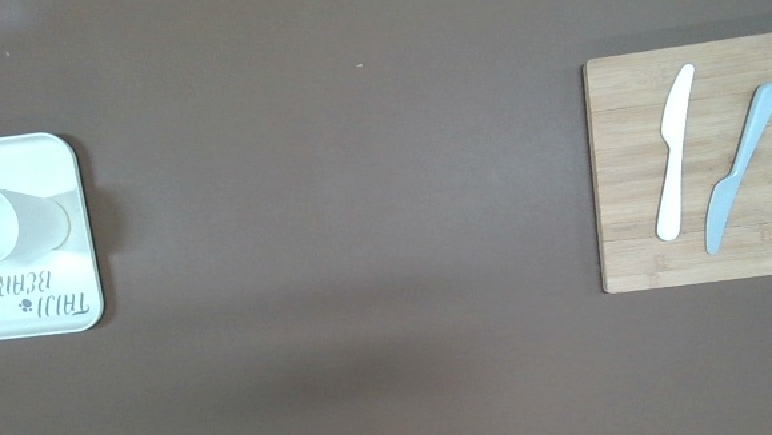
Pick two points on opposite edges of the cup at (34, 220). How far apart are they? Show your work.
True size ≈ 6.2 cm
Edge pixels: (34, 196), (34, 256)
Size in pixels = 256 - 196 = 60 px
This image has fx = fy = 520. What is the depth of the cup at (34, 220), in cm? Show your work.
Depth = focal length × true size / size in pixels = 520 × 6.2 / 60 = 53.7 cm
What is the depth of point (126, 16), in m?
0.542
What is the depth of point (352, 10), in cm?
53.0
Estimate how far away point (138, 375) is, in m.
0.591
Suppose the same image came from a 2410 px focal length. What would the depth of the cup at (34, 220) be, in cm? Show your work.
Depth = focal length × true size / size in pixels = 2410 × 6.2 / 60 = 249.0 cm
